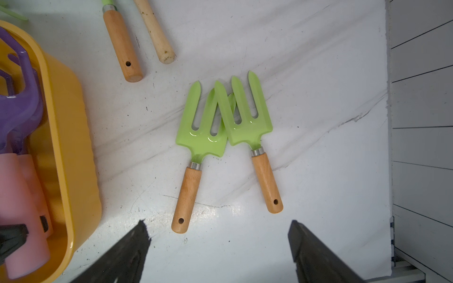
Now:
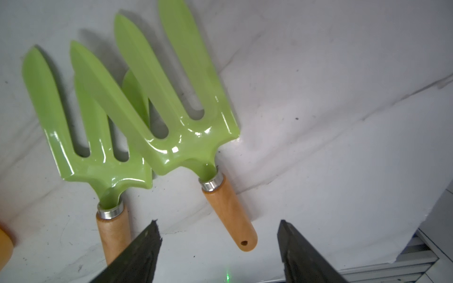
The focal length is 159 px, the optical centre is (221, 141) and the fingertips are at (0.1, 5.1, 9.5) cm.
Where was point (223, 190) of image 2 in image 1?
[263, 157]
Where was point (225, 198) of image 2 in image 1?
[264, 163]
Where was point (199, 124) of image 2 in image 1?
[255, 120]
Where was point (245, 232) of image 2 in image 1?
[276, 192]
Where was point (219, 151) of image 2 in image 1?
[261, 139]
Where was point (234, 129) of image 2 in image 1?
[269, 128]
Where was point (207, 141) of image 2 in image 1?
[257, 130]
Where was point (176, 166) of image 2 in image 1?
[240, 141]
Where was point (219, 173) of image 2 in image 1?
[261, 148]
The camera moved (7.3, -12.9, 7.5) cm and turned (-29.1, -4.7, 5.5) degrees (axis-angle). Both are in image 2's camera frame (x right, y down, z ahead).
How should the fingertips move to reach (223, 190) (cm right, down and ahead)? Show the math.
Same point in image 1: (263, 157)
Lens distortion: small
With the camera's turn undone = (263, 157) rotated by (29.1, 4.7, -5.5) degrees = (279, 66)
Shift in y = 66 − 190 = -124 px
Pixels from centre = 66 − 141 = -75 px
Depth = (focal length × move down − pixels from centre × move ahead) / shift = (159 × (-12.9) − (-75) × 7.5) / (-124) = (-2051.1 − (-562.5)) / (-124) = -1488.6 / (-124) = 12.0 cm
Right of the camera ≈ 0.2 cm
Down from the camera ≈ 3.5 cm
Offset = (right, down, depth) − fingertips = (0.2, 3.5, 12.0) − (0.1, 5.1, 9.5) = (0.1, -1.6, 2.5) cm
Between the fingers? no
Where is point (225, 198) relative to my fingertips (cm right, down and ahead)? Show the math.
Same point in image 1: (264, 163)
Lens distortion: small
With the camera's turn undone = (264, 163) rotated by (29.1, 4.7, -5.5) degrees = (280, 73)
Shift in y = 73 − 198 = -125 px
Pixels from centre = 73 − 141 = -68 px
Depth = (focal length × move down − pixels from centre × move ahead) / shift = (159 × (-12.9) − (-68) × 7.5) / (-125) = (-2051.1 − (-510)) / (-125) = -1541.1 / (-125) = 12.3 cm
Right of the camera ≈ 0.3 cm
Down from the camera ≈ 4.1 cm
Offset = (right, down, depth) − fingertips = (0.3, 4.1, 12.3) − (0.1, 5.1, 9.5) = (0.2, -1.0, 2.8) cm
Between the fingers? no
